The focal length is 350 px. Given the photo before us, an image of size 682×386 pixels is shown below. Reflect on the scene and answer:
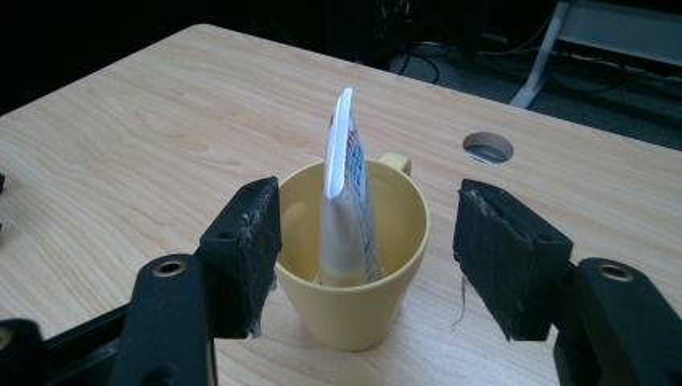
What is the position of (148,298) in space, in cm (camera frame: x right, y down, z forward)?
(-3.2, 1.8, 5.8)

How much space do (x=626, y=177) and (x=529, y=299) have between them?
0.334 m

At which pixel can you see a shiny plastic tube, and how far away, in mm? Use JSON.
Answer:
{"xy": [346, 209], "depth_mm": 121}

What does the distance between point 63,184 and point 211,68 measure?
250 millimetres

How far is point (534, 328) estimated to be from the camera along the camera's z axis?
7.5 centimetres

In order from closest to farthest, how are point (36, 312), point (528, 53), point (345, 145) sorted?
point (345, 145), point (36, 312), point (528, 53)

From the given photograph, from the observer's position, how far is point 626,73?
1629 mm

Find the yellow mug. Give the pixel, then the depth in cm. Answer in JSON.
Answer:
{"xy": [346, 317], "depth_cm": 17.5}

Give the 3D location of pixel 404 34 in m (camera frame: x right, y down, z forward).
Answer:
(0.315, -0.778, 1.714)

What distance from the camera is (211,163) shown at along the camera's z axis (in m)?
0.367

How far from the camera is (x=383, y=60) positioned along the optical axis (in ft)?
5.680

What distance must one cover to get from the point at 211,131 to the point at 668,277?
436 mm

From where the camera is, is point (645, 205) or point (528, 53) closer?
point (645, 205)

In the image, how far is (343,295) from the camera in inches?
5.98

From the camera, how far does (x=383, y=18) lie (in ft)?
5.296

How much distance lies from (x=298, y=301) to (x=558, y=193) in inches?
10.16

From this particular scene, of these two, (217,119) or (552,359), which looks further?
(217,119)

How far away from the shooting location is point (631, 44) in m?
1.229

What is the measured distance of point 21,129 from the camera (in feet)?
1.421
